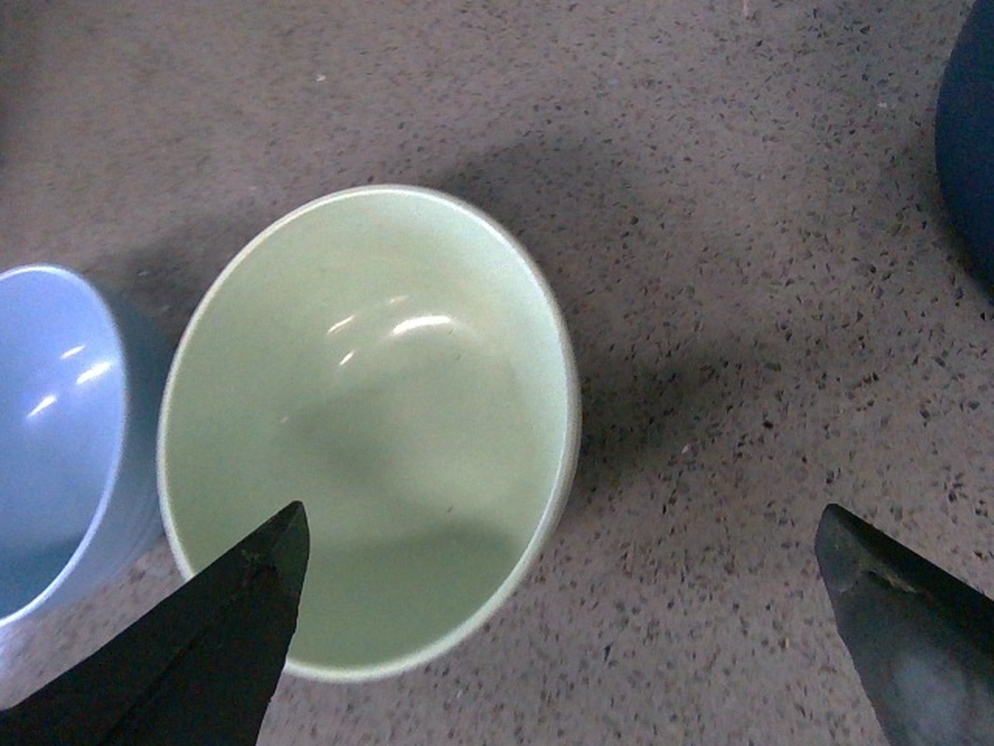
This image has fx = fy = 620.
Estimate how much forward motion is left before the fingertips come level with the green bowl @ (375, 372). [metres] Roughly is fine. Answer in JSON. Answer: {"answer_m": 0.12}
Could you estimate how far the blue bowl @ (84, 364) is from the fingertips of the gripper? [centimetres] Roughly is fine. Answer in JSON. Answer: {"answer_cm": 27}
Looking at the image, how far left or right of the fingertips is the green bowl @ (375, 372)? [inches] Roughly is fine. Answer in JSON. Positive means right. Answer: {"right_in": -2}
